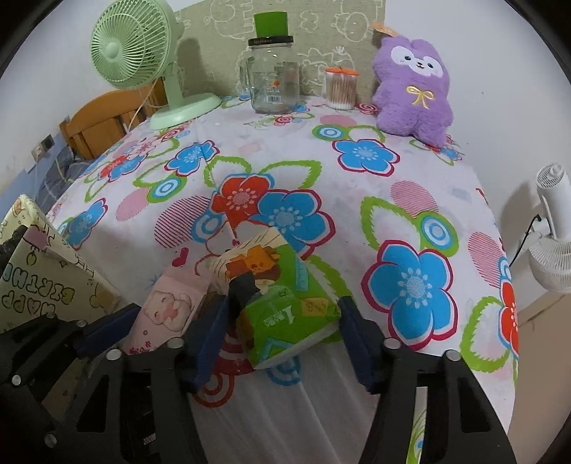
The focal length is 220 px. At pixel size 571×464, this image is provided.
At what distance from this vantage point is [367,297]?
0.133 m

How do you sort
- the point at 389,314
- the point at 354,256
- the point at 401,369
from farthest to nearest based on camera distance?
the point at 354,256 > the point at 389,314 > the point at 401,369

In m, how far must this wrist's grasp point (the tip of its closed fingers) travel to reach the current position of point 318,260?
0.041

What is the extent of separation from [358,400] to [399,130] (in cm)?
33.3

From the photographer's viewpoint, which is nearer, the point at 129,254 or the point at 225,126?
the point at 129,254

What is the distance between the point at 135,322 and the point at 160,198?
0.143m

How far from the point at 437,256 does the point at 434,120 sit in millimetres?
230

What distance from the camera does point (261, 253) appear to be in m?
0.128

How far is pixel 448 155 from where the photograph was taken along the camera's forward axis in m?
0.246

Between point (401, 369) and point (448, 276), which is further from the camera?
point (448, 276)

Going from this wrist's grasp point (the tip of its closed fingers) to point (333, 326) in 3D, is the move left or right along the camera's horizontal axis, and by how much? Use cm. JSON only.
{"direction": "right", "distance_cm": 2.5}

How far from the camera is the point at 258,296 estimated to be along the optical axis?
110mm

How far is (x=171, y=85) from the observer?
0.332 metres

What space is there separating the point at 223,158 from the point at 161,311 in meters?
0.190

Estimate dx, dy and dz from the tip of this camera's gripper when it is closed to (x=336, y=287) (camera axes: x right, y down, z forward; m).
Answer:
(0.033, -0.008, 0.010)

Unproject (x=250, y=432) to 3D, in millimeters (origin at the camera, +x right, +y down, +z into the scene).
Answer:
(-18, 103, 88)

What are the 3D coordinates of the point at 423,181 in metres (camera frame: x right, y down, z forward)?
(0.157, -0.070, 0.203)

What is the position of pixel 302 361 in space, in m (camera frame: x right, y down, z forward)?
(0.011, 0.066, 0.112)

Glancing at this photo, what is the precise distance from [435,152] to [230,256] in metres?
0.316

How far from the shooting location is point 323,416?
92mm

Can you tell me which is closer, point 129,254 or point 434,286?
point 434,286

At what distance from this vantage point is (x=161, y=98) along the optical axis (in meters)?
0.453

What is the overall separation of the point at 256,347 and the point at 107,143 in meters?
1.048

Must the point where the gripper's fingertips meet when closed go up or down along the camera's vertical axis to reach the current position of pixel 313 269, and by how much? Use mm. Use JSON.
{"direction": "up", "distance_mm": 19}

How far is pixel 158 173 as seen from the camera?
0.243 metres

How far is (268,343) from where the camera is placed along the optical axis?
0.098 metres

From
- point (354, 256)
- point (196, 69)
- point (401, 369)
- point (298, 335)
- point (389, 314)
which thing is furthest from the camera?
point (196, 69)
